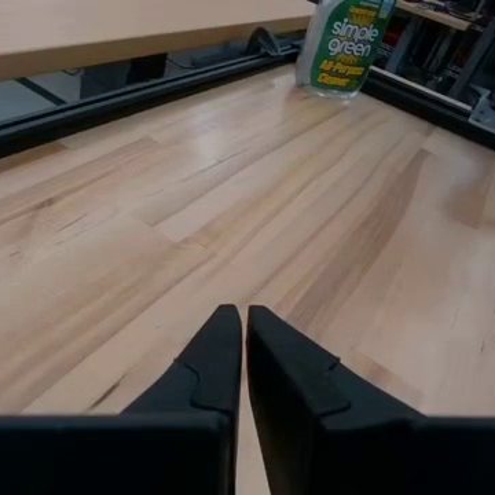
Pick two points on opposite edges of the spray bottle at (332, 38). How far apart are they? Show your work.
Actual size ≈ 10.2 cm
Endpoints: (308, 29), (375, 54)
Size in pixels = √((375 − 308)² + (54 − 29)²) = 72 px
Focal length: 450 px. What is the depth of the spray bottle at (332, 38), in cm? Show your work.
Depth = focal length × actual size / size in pixels = 450 × 10.2 / 72 = 63.8 cm
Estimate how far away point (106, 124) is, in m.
0.44
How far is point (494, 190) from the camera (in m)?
0.53
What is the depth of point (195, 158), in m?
0.43
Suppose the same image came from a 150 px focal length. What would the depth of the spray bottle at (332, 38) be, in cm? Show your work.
Depth = focal length × actual size / size in pixels = 150 × 10.2 / 72 = 21.2 cm
